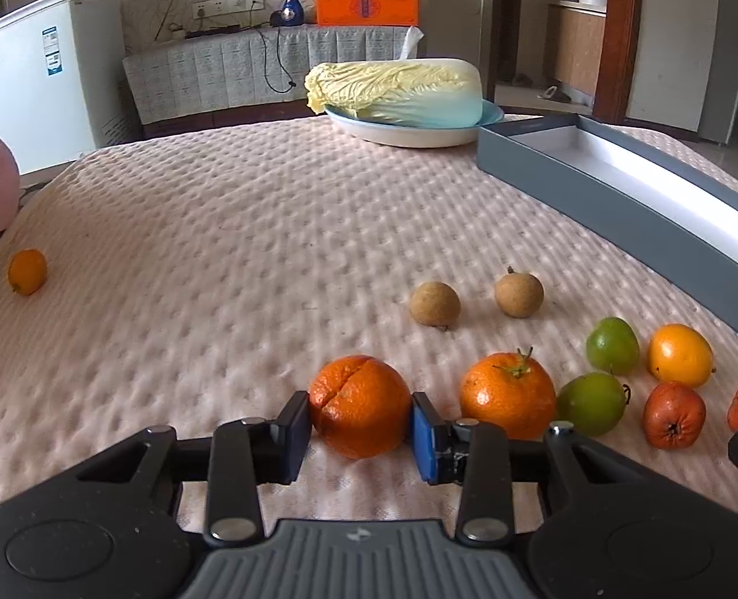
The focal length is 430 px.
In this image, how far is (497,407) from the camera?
149 millimetres

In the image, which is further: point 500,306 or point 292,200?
point 292,200

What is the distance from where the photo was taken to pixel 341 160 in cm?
39.0

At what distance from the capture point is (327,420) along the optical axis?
140 mm

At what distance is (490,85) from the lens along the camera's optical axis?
202.3 cm

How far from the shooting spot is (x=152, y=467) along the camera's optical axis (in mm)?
76

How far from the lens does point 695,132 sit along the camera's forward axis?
2.278 metres

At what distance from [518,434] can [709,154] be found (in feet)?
10.770

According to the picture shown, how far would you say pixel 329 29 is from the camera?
1.409 m

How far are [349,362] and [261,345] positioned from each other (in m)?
0.071

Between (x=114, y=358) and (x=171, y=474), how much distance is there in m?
0.145

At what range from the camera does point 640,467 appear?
0.230 feet

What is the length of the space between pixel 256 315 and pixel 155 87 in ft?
5.625

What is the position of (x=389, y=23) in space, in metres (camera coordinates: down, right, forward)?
(-1.094, 0.088, 1.440)

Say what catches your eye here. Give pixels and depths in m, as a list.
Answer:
- stemmed orange (508,395): 0.149 m
- bumpy pink-covered desk (247,242): 0.280 m

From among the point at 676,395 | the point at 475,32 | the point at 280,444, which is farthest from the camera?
the point at 475,32

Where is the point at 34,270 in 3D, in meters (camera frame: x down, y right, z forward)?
(-0.021, -0.234, 0.232)

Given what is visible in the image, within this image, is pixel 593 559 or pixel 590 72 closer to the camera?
pixel 593 559
